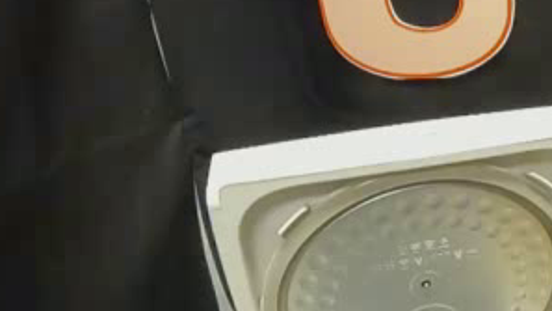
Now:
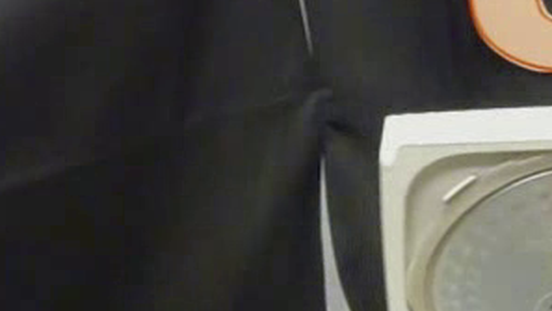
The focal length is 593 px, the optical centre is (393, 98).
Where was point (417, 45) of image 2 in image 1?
[273, 64]
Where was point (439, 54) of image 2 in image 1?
[297, 71]
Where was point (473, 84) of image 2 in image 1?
[334, 98]
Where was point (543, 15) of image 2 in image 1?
[395, 22]
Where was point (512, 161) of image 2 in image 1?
[343, 188]
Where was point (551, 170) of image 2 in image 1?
[383, 192]
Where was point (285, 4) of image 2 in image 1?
[138, 32]
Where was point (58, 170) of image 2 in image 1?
out of view
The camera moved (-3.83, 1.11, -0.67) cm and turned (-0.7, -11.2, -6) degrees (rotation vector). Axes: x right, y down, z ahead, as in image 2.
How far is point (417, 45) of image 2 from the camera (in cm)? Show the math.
In image 1: (273, 64)
Lens distortion: too large to triangulate
Depth by eye ~ 97.0 cm
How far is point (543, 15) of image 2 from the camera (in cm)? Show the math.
In image 1: (395, 22)
Lens distortion: too large to triangulate
Depth by eye ~ 81.2 cm
